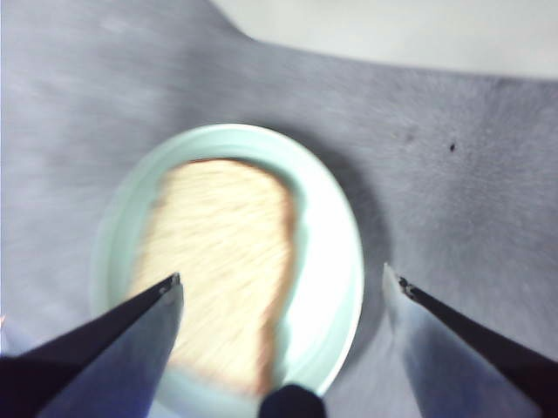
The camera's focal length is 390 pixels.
> Along the gripper's forward direction, how far do the fingertips have left to the bread at (219, 252)? No need to be exact.
Something like 5 inches.
> Which way should I jog the tool to line it up with the bread at (219, 252), left or right?
Easy: left.
